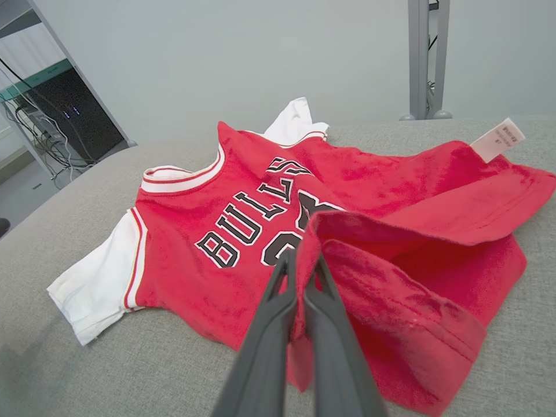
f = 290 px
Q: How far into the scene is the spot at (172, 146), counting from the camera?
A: 0.551 meters
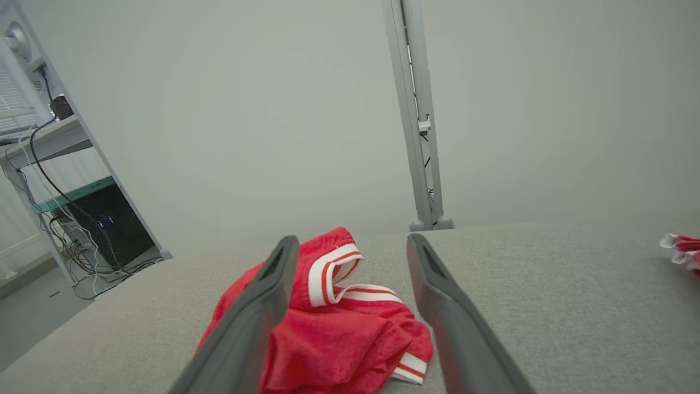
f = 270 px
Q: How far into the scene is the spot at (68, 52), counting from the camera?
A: 0.728 meters
